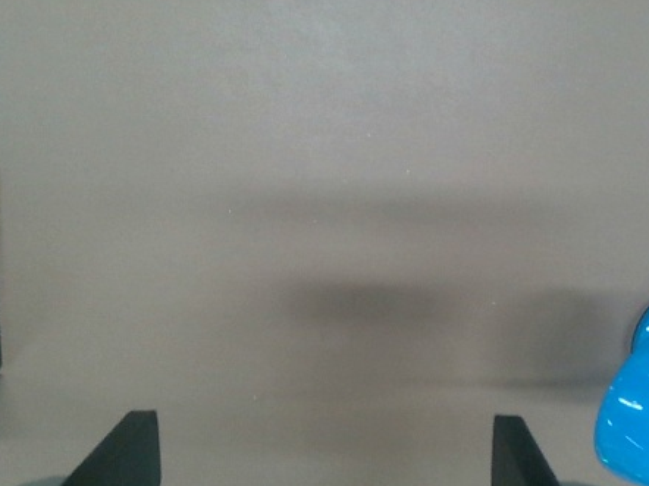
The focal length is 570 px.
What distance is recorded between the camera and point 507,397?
56.6 centimetres

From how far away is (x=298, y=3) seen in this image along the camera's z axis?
0.493 m

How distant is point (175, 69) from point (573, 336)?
1.491ft

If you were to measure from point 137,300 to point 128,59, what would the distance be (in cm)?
22.6

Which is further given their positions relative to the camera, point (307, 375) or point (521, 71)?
point (307, 375)

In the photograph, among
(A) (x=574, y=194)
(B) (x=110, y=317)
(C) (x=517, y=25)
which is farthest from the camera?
(B) (x=110, y=317)

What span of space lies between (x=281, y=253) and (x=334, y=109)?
0.144 metres

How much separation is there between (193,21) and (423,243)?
28.9 centimetres

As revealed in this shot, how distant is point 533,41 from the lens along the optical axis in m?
0.486

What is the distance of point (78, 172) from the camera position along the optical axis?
541mm

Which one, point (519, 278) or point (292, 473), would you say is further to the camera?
point (292, 473)

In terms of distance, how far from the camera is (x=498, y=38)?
1.598ft

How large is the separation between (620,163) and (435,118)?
7.04 inches

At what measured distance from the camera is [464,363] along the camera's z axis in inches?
22.07

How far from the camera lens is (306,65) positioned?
504 mm

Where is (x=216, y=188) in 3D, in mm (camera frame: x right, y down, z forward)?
(-99, -51, 536)

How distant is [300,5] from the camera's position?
493mm

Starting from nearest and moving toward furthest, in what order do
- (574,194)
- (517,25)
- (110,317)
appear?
(517,25) → (574,194) → (110,317)

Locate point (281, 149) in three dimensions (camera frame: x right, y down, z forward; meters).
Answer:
(-0.039, -0.087, 0.523)

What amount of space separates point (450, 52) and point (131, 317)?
0.393 meters

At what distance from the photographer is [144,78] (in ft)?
1.697

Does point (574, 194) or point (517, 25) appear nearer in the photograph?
point (517, 25)

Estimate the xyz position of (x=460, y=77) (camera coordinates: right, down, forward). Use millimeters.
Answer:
(122, -149, 497)
